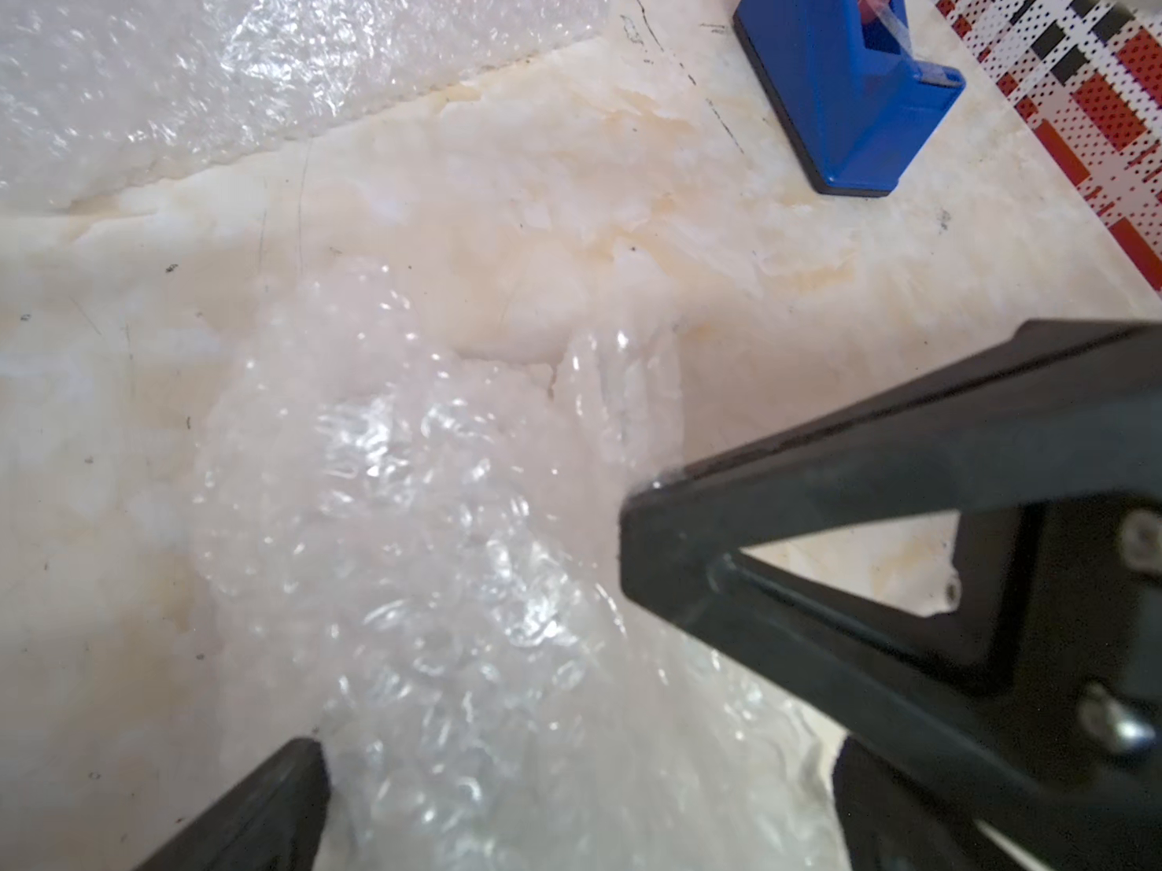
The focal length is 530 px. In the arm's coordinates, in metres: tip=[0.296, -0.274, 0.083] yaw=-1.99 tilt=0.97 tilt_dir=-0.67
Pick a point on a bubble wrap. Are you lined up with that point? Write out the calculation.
Bubble wrap: pixel (55, 103)
Where the gripper would land, going straight down: (497, 758)
Offset right in the picture ≈ -0.137 m
Offset up in the picture ≈ 0.146 m
Picture right, in the arm's axes = (cos(yaw), sin(yaw)) = (cos(-1.99), sin(-1.99)) = (-0.407, -0.913)
Picture up, in the arm's axes = (-sin(yaw), cos(yaw)) = (0.913, -0.407)
Move = offset right × picture right + offset up × picture up = -0.137 × (-0.407, -0.913) + 0.146 × (0.913, -0.407) = (0.189, 0.066) m
Target = tip + move = (0.296, -0.274) + (0.189, 0.066) = (0.485, -0.208) m
Distance to move = √(0.189² + 0.066²) = 0.200 m
Lined up (within 0.02 m)? 0.200 ≥ 0.02, so no
